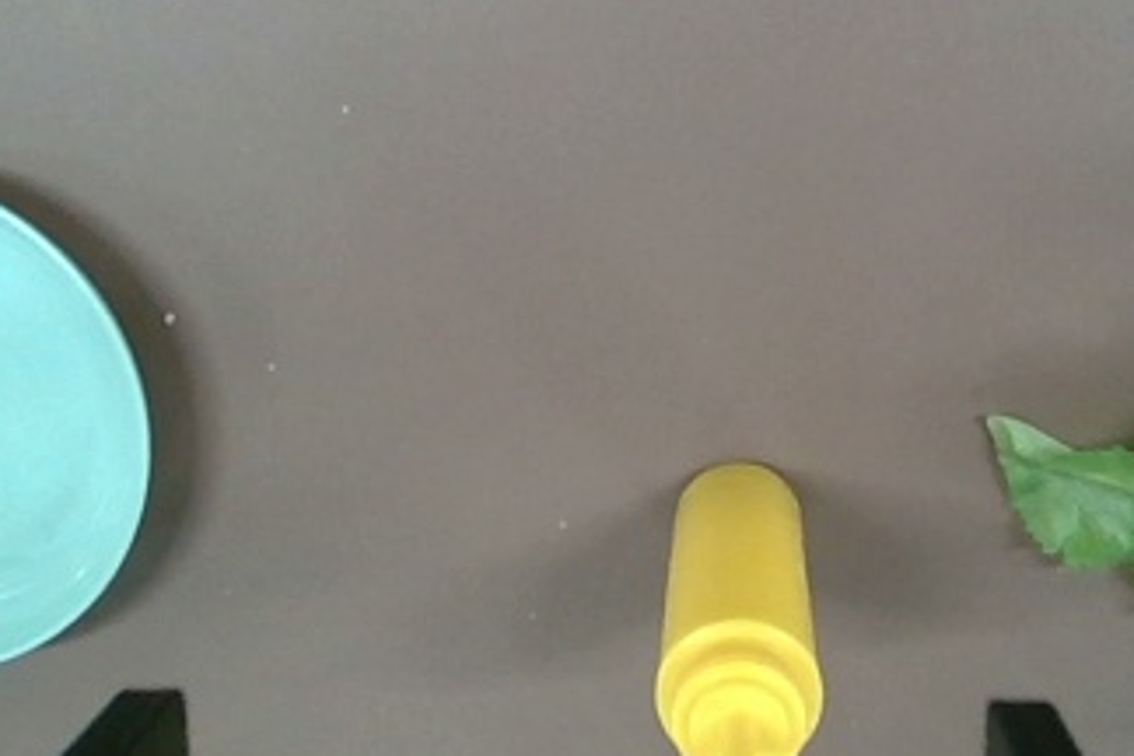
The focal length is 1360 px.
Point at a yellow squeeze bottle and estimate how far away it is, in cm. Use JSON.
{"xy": [736, 617], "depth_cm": 38.7}
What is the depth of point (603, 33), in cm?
48.2
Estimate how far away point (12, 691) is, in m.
0.545
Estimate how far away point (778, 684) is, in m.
0.367
